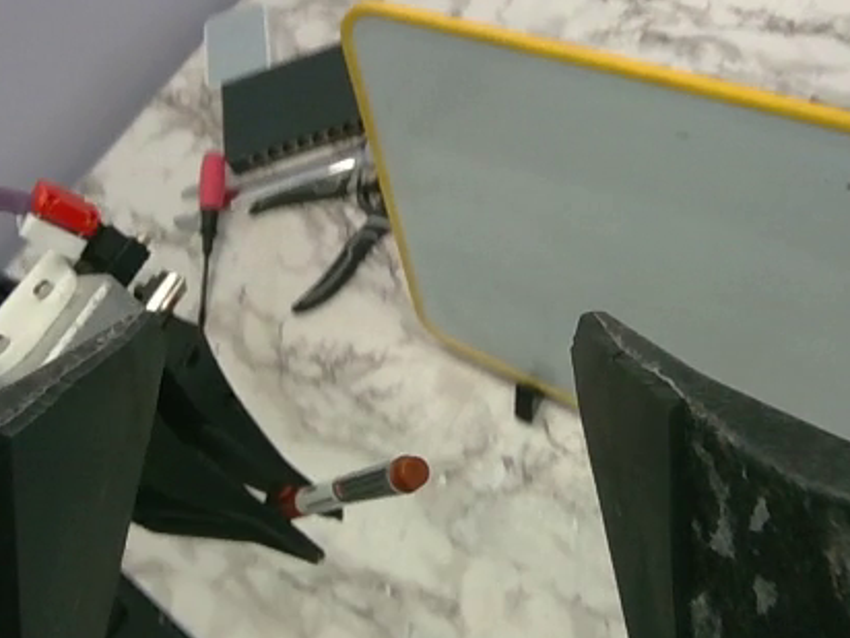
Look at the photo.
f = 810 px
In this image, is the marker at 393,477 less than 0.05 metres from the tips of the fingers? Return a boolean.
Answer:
False
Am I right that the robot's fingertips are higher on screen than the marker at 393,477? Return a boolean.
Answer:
True
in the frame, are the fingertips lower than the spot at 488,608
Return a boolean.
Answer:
False
